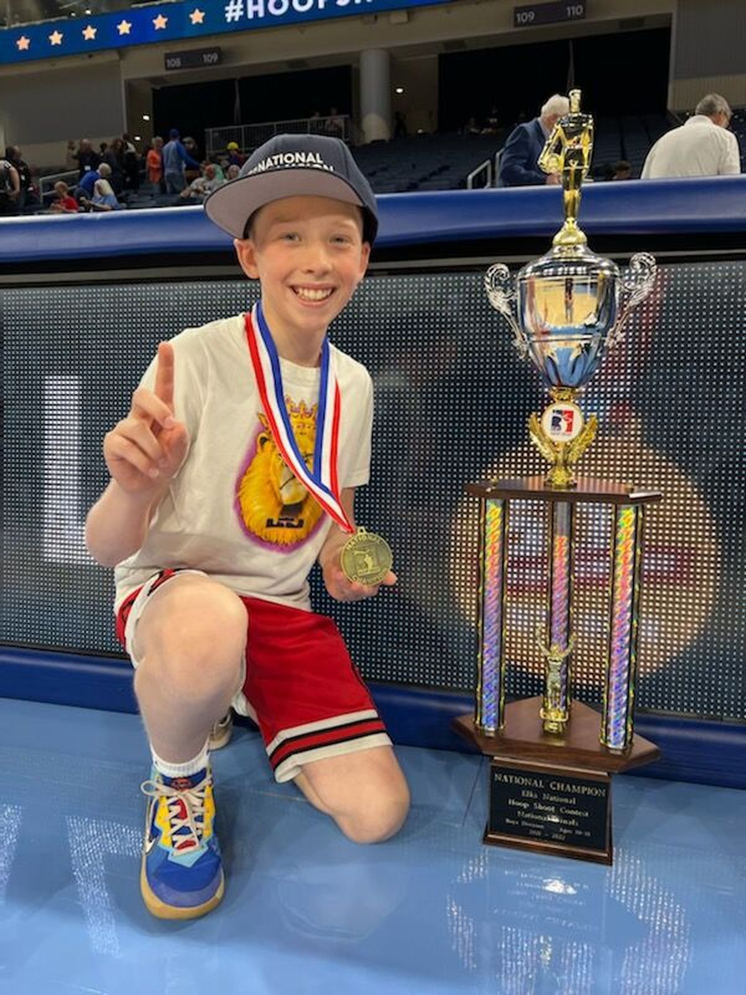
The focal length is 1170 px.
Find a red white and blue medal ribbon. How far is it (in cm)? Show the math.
Pixel: (283, 424)
Opposite edges: (255, 305), (348, 532)
Apparent span = √((348 - 255)² + (532 - 305)²) = 245 px
Actual span ≈ 31.9 cm
Depth = focal length · actual span / apparent span = 1170 · 31.9 / 245 = 152.3 cm
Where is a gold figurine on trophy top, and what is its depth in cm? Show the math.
Pixel: (570, 165)
Opposite edges: (568, 245), (572, 89)
Apparent span = √((572 - 568)² + (245 - 89)²) = 156 px
Actual span ≈ 19.2 cm
Depth = focal length · actual span / apparent span = 1170 · 19.2 / 156 = 144.0 cm
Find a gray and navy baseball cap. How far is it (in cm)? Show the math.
Pixel: (293, 180)
Opposite edges: (207, 198), (360, 172)
Apparent span = √((360 - 207)² + (198 - 172)²) = 155 px
Actual span ≈ 19.3 cm
Depth = focal length · actual span / apparent span = 1170 · 19.3 / 155 = 145.7 cm
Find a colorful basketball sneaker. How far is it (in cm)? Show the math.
Pixel: (180, 848)
Opposite edges: (180, 778), (182, 918)
Apparent span = √((182 - 180)² + (918 - 778)²) = 140 px
Actual span ≈ 16.8 cm
Depth = focal length · actual span / apparent span = 1170 · 16.8 / 140 = 140.4 cm
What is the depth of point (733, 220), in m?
1.58
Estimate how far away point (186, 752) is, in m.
1.44
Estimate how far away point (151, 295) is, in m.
1.88
